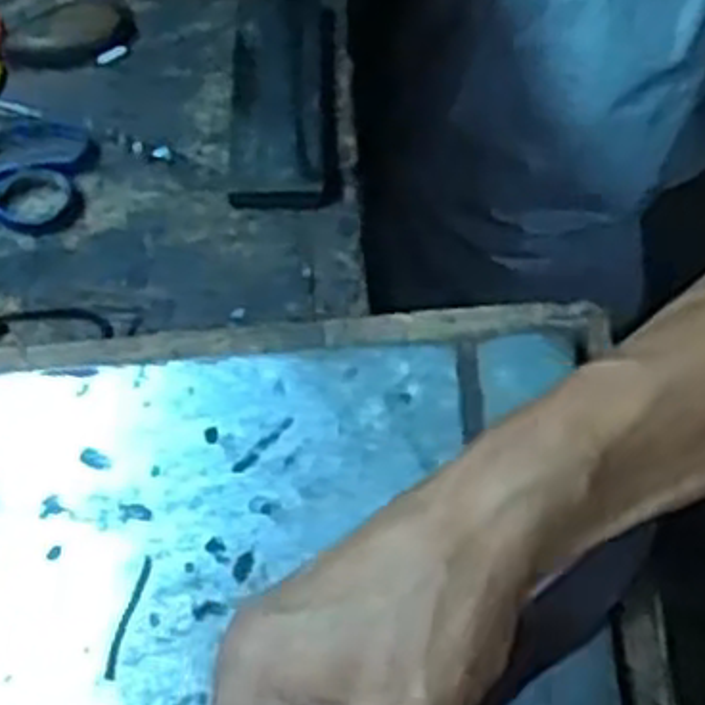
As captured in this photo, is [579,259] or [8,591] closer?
[8,591]

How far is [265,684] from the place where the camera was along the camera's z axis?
36.6cm

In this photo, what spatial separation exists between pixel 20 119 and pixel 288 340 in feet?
0.747

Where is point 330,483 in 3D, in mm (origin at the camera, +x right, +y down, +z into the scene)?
(-10, 55, 550)

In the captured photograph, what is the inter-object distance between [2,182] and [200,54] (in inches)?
5.41

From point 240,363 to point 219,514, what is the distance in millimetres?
72

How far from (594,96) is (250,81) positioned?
25.68 inches

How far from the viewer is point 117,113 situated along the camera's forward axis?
0.696 metres

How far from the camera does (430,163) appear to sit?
4.238 ft

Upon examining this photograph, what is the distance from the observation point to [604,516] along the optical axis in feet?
1.238

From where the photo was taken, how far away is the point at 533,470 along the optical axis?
0.366 meters

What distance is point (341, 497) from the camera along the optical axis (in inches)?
21.54

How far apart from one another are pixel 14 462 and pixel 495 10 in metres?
0.822

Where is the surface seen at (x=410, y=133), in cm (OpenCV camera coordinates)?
(5.9, -22.3, 128.0)

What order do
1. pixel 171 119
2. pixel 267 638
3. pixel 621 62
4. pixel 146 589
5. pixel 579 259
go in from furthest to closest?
1. pixel 579 259
2. pixel 621 62
3. pixel 171 119
4. pixel 146 589
5. pixel 267 638

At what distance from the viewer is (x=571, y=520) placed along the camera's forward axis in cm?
37.1

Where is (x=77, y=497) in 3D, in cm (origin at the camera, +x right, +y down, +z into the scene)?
(-12.0, 6.2, 56.1)

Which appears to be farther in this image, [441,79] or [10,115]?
[441,79]

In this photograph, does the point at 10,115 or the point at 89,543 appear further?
the point at 10,115

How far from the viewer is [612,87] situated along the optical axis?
1259 millimetres

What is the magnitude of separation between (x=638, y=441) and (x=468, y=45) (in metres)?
0.937

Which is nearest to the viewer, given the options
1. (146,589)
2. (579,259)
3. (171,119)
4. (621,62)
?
(146,589)

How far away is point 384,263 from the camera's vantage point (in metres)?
1.367
